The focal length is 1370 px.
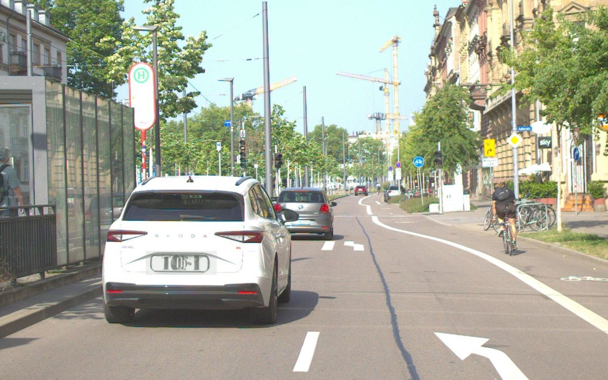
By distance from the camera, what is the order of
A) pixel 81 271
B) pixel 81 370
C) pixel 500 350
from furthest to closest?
pixel 81 271
pixel 500 350
pixel 81 370

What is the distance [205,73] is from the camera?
31.5 m

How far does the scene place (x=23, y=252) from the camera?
53.1 feet

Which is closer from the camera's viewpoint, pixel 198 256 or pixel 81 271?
pixel 198 256

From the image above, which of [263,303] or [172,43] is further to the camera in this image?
[172,43]

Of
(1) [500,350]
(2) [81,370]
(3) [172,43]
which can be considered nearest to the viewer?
(2) [81,370]

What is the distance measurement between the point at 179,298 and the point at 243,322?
66 cm

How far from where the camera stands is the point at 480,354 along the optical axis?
12467 mm

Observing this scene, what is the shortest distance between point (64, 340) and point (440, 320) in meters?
4.45

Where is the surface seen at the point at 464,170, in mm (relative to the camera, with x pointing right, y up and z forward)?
(9208, 1105, 78712)

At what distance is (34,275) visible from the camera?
655 inches

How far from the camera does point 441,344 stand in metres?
13.2

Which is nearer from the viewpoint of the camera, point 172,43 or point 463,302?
point 463,302

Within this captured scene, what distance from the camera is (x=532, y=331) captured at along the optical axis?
14.5m

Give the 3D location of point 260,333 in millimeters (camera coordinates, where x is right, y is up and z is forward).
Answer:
(-440, -1449, 13888)

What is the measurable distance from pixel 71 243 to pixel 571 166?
46.9 metres

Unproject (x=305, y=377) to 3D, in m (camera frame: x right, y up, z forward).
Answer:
(0.01, -1.47, 10.83)

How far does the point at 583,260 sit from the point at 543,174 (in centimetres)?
3978

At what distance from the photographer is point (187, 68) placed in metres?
31.3

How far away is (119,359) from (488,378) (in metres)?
3.21

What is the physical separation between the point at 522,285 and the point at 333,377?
10.5 metres

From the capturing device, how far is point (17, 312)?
14.8 meters

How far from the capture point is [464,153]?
77.3 meters
